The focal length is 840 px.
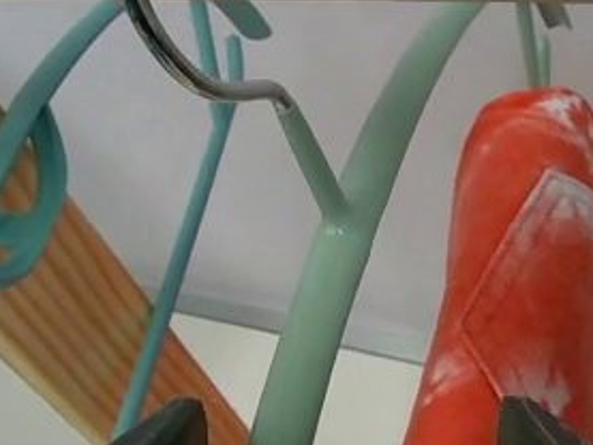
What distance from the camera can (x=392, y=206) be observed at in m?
0.603

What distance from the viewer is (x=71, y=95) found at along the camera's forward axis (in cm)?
68.2

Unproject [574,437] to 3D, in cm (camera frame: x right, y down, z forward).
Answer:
(4.0, 3.1, 11.4)

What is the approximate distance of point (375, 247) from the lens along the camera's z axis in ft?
2.134

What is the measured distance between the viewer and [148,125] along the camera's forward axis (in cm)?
66.2

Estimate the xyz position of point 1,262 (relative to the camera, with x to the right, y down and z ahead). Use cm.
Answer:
(-7.6, 1.1, 22.3)

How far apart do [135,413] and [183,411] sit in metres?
0.166

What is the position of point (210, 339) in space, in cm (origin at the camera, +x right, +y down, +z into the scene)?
(-8.2, 11.5, 82.3)

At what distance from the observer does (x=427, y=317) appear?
693 millimetres

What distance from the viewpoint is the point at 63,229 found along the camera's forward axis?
0.261 metres

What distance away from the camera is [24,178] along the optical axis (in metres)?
0.245

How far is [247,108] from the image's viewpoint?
591 millimetres

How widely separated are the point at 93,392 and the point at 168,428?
0.546 feet

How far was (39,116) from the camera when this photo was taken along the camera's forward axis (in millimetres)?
239
